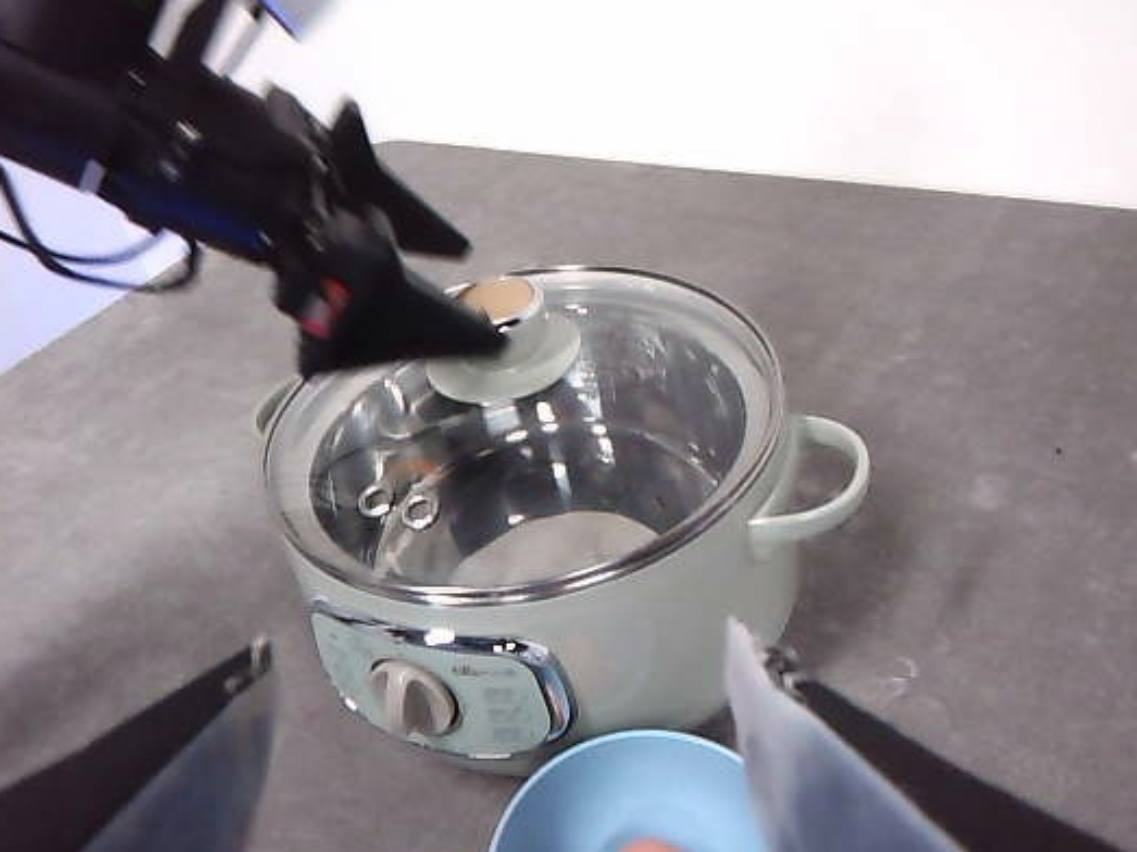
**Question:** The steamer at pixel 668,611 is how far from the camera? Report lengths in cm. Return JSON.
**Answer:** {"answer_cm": 38.4}

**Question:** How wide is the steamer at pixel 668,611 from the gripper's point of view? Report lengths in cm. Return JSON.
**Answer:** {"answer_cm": 23.9}

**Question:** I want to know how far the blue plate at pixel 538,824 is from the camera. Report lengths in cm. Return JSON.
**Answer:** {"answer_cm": 39.3}

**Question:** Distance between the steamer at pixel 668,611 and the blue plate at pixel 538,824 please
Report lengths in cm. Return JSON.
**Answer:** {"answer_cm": 10.1}

